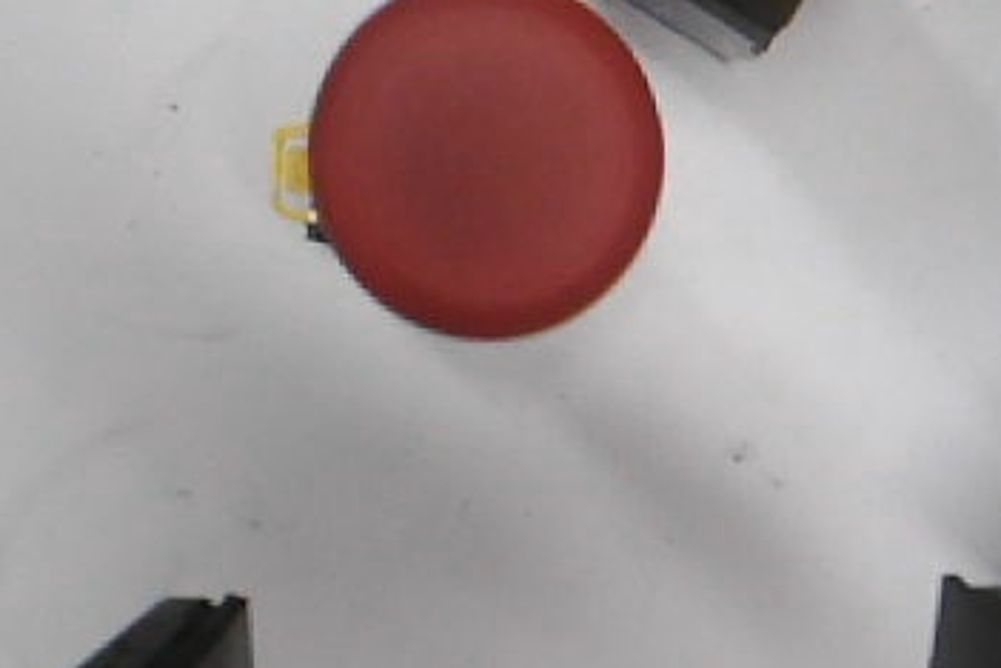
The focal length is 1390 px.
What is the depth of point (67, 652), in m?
0.221
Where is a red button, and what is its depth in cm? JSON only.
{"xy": [483, 132], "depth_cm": 14.9}
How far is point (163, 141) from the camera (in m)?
0.217
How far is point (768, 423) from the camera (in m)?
0.232
